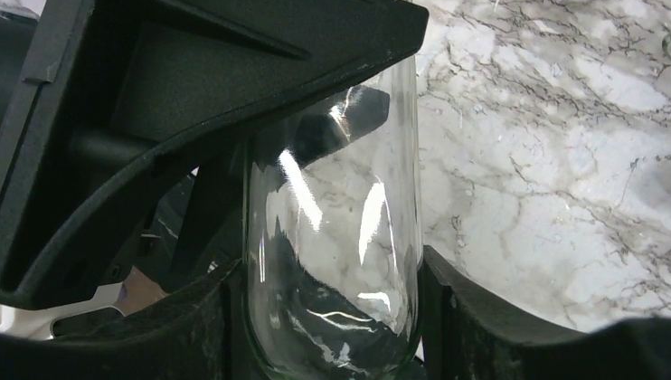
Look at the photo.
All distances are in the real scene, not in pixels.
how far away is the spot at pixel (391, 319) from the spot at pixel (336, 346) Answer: Approx. 1.8 cm
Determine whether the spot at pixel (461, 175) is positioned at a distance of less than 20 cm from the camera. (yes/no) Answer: No
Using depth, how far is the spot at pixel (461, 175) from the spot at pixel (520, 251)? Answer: Approx. 8.3 cm
